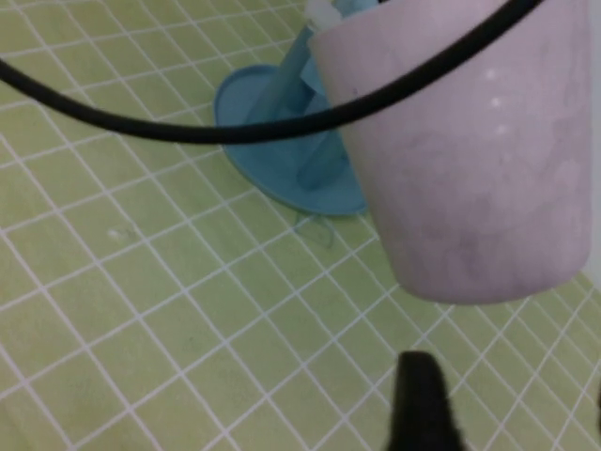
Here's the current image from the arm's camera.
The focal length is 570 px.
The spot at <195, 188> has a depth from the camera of 473 mm.
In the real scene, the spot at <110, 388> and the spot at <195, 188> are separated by 181 mm, point to point.
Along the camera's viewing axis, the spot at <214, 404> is 380 mm out.
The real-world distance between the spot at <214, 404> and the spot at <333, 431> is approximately 94 mm.
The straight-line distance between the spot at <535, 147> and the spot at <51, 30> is 453 mm.
